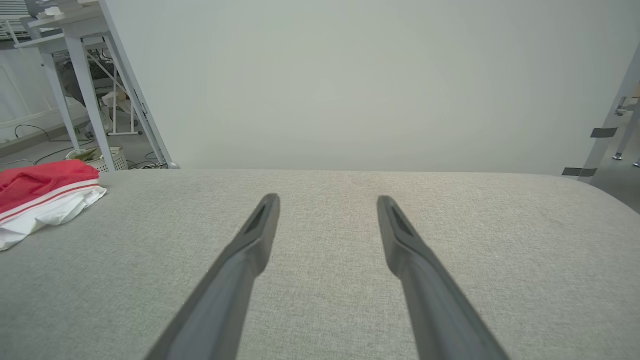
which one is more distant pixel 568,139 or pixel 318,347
pixel 568,139
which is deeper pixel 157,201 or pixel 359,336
pixel 157,201
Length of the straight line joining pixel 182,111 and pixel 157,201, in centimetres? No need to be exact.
45 centimetres
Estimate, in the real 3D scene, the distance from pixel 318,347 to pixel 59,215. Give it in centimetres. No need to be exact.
44 centimetres
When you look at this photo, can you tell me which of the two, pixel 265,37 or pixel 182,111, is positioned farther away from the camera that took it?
pixel 182,111
